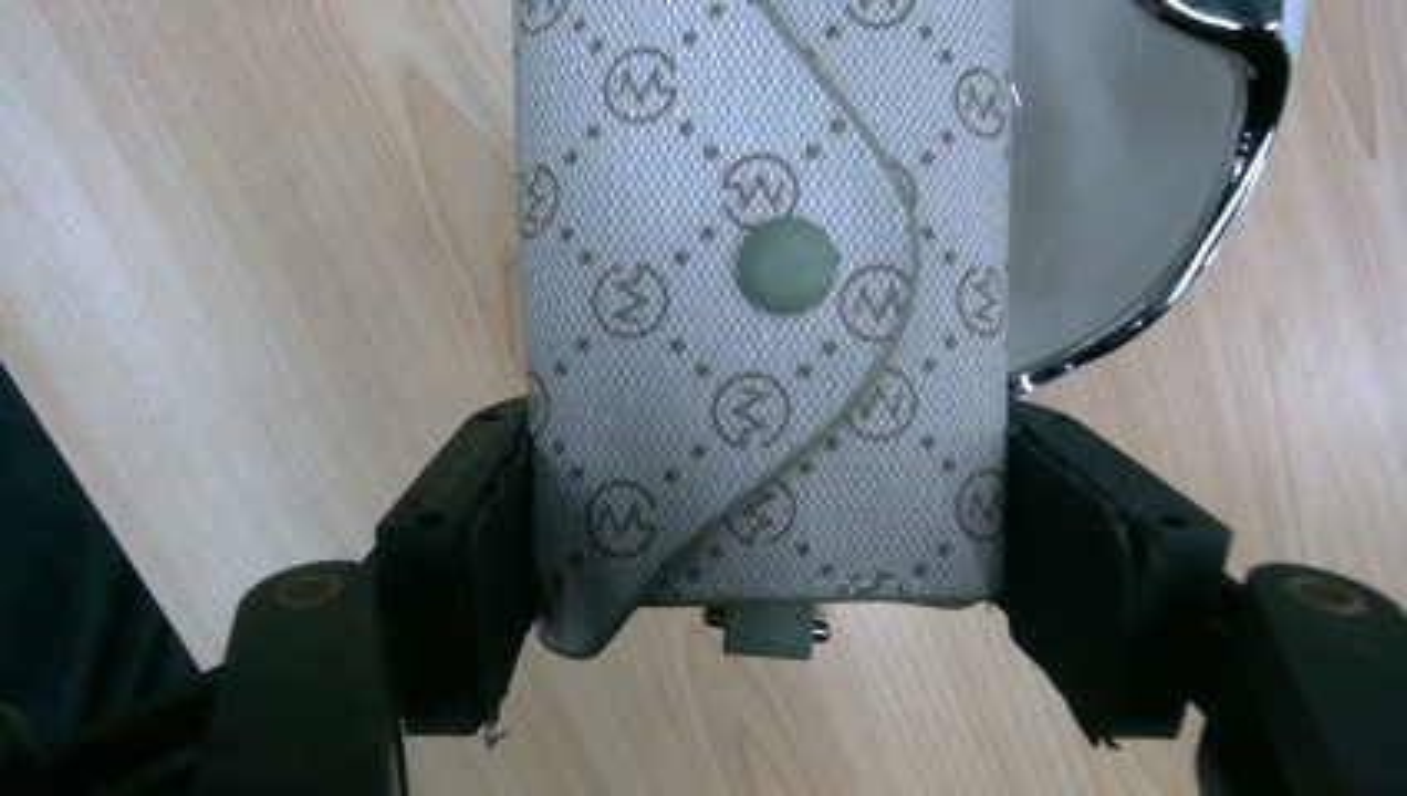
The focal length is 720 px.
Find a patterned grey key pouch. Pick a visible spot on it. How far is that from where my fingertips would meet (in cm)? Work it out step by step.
Where the fingertips would meet: pixel (759, 439), depth: about 11.2 cm
Patterned grey key pouch: pixel (764, 140), depth: about 7.8 cm
Ahead = object depth - fingertip depth = 7.8 - 11.2 = -3.4 cm
Right of the fingertips: about -0.2 cm
Down from the fingertips: about -3.4 cm
Distance = sqrt(ahead^2 + right^2 + down^2) = sqrt((-3.4)^2 + (-0.2)^2 + (-3.4)^2) = 4.8 cm
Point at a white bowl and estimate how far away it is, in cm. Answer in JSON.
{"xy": [1149, 77], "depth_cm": 13.6}
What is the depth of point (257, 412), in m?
0.199
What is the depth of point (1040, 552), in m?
0.081
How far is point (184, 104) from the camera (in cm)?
18.5
